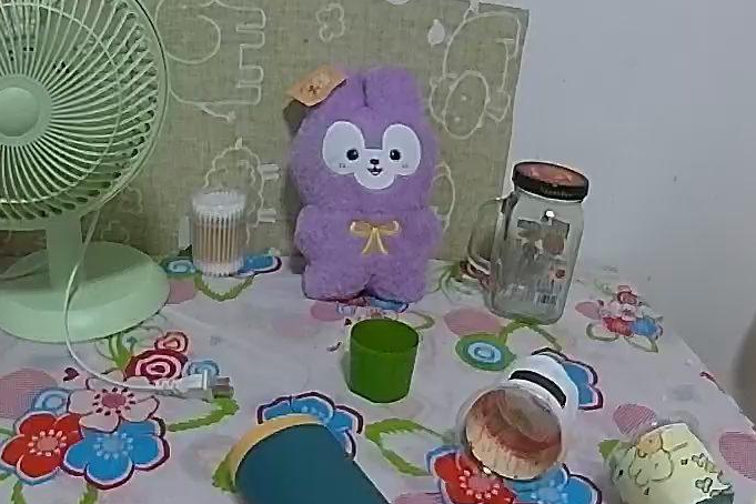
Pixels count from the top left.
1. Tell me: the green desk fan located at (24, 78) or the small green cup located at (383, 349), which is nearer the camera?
The green desk fan.
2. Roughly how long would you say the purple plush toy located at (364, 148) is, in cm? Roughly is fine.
Around 21 cm.
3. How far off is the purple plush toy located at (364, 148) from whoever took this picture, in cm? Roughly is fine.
Around 60 cm.
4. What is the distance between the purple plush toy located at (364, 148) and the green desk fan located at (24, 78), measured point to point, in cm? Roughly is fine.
Around 31 cm.
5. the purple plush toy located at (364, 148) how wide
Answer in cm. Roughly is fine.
Around 13 cm.
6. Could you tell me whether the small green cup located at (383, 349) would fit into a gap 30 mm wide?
No.
